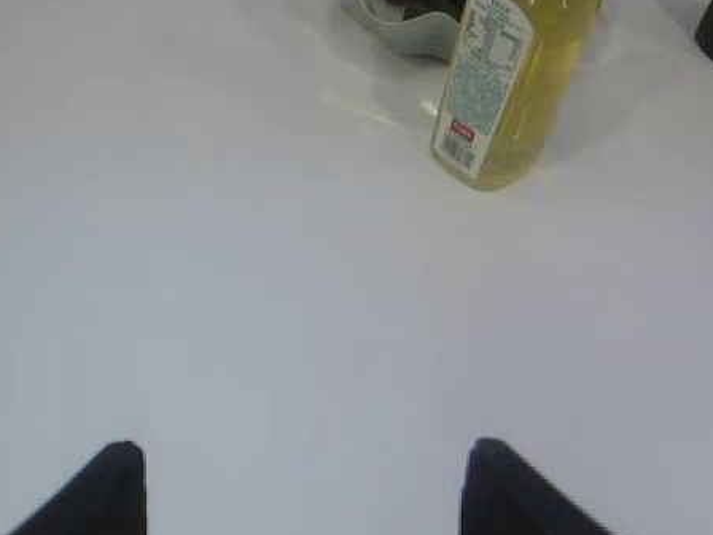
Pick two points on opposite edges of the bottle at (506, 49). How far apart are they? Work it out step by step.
Actual size ≈ 6.3 cm
Edges: (459, 34), (572, 72)
Size in the image = √((572 − 459)² + (72 − 34)²) = 119 px
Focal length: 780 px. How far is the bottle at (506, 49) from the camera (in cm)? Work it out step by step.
Distance from the camera = focal length × actual size / size in the image = 780 × 6.3 / 119 = 41.3 cm
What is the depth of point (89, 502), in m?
0.097
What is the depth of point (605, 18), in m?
0.593
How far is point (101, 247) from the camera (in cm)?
43.1
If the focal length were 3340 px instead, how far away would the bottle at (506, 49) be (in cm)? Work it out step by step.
Distance from the camera = focal length × actual size / size in the image = 3340 × 6.3 / 119 = 176.8 cm
